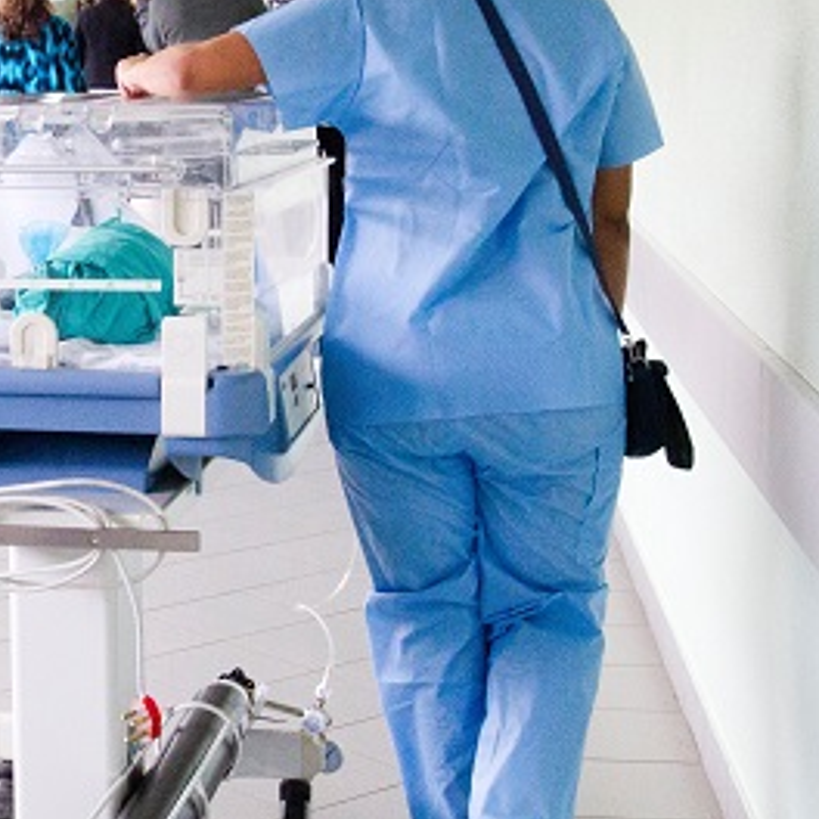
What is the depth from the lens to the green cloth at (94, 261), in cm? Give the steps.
Opposite edges: (16, 293), (172, 293)
Physical span parallel to the image plane ≈ 19.8 cm
Span in pixels = 172 - 16 = 156 px
Focal length ≈ 2060 px
Distance from the camera = focal length · physical span / span in pixels = 2060 · 19.8 / 156 = 261.5 cm
